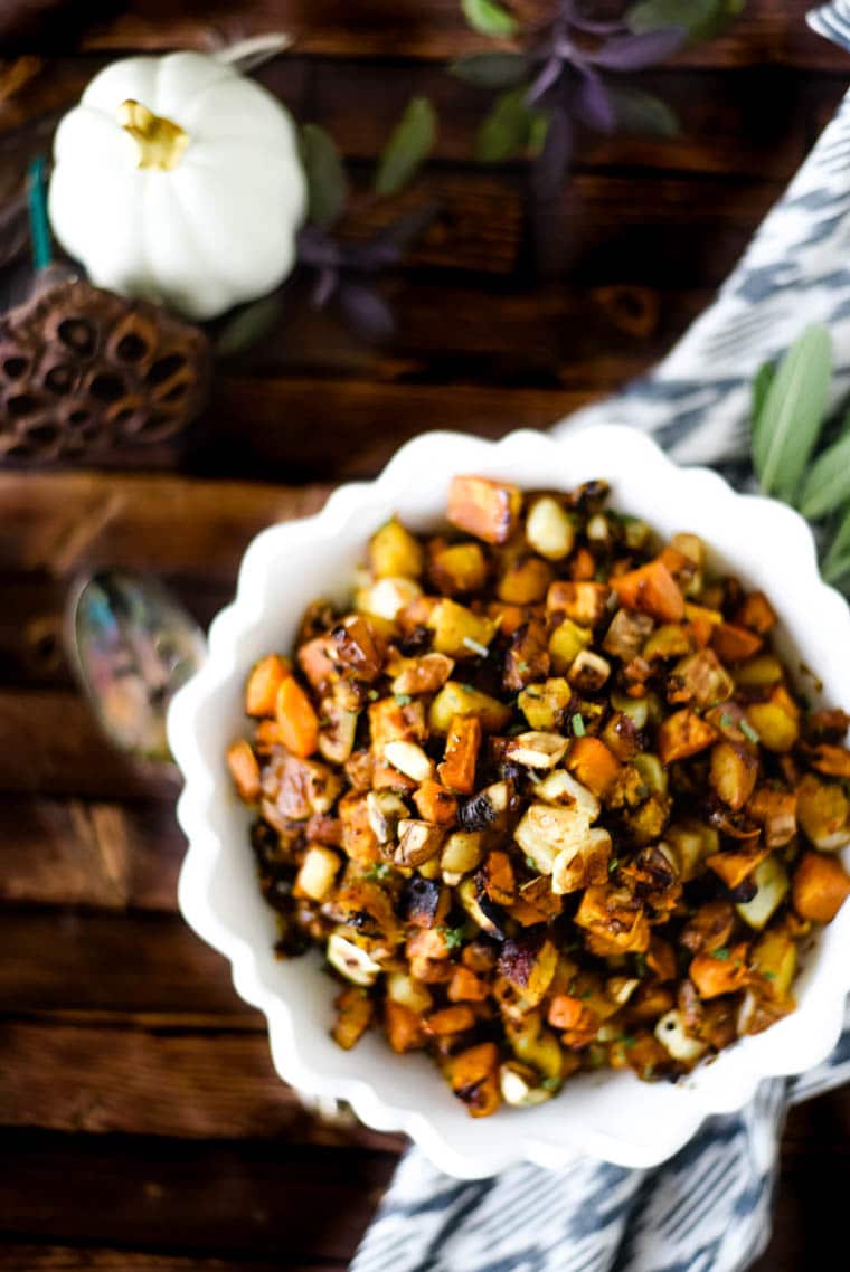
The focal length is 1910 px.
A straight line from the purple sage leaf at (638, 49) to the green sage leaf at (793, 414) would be 5.6 inches long.
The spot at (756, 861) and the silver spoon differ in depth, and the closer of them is the spot at (756, 861).
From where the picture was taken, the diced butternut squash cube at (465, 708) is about 22.8 inches away.
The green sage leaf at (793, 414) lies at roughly 25.3 inches from the camera.
